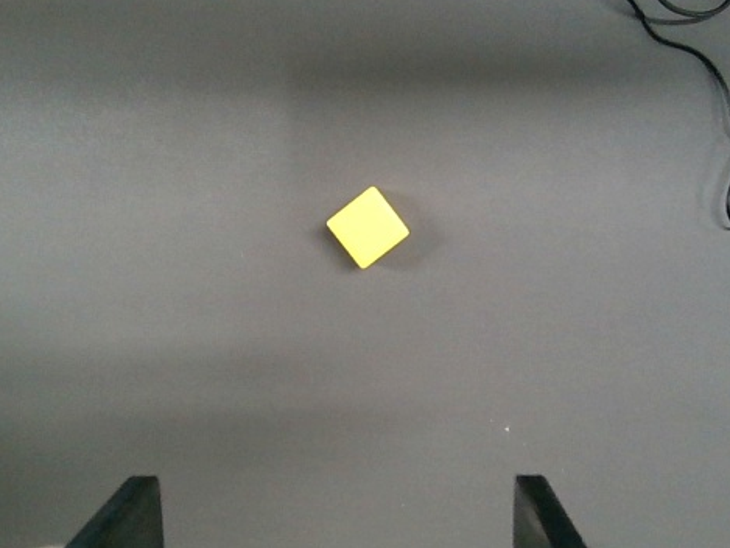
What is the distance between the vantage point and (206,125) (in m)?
0.544

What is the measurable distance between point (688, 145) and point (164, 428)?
21.68 inches

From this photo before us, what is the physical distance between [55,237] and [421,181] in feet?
1.129

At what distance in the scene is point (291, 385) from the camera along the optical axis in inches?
22.44

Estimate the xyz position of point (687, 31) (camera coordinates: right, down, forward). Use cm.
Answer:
(27.9, -21.0, 52.0)

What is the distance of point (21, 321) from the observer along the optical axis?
572 mm

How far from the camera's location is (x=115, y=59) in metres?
0.541

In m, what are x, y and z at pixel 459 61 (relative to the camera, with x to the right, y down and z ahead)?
(0.083, -0.186, 0.530)

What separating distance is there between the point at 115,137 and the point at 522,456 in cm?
48.1

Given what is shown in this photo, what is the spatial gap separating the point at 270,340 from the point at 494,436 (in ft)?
0.758

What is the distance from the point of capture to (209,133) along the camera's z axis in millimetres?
545

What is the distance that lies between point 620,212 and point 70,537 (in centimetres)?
61.8

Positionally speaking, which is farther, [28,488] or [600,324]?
[28,488]

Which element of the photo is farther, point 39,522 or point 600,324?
point 39,522

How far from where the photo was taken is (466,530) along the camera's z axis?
1.906 feet

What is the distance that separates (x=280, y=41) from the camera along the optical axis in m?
0.534

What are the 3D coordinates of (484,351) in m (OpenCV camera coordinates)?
(0.111, 0.072, 0.559)

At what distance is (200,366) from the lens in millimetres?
571

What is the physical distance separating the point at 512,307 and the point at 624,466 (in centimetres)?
19.0

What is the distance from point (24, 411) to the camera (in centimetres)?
58.3
